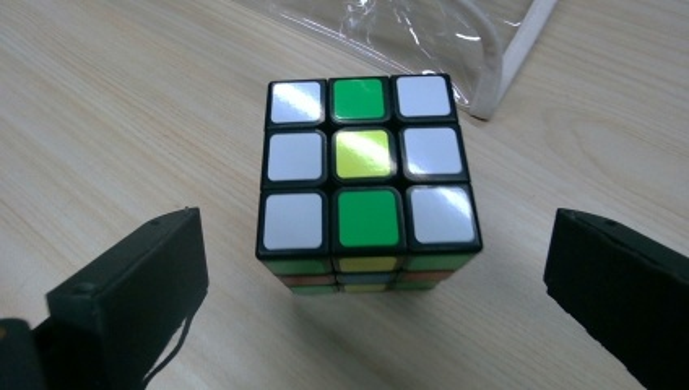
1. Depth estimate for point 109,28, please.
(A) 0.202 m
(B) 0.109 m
(A)
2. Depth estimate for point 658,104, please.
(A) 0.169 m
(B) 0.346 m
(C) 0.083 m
(A)
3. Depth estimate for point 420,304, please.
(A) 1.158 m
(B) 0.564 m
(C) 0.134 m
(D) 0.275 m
(C)
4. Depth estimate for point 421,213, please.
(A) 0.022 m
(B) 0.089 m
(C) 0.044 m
(B)
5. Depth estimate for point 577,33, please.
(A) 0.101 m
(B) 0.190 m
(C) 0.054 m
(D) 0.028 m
(B)
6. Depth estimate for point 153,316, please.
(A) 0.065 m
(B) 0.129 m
(A)
